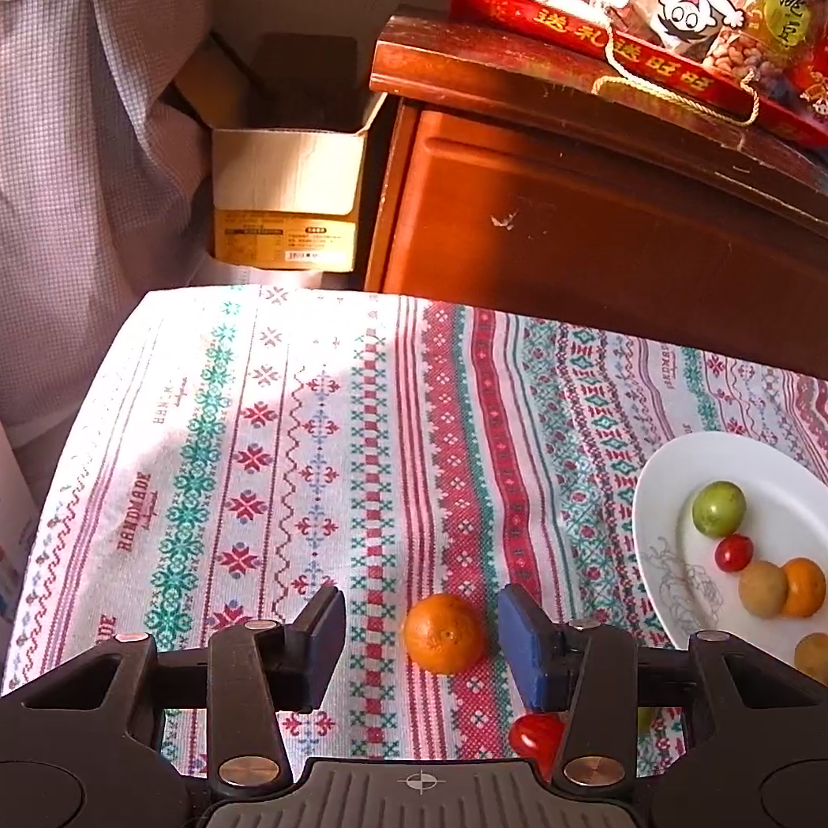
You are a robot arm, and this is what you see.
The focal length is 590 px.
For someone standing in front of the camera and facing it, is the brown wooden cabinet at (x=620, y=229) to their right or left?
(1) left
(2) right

1

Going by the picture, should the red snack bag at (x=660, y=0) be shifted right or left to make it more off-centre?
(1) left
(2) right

2

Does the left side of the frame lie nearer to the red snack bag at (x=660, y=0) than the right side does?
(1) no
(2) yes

1

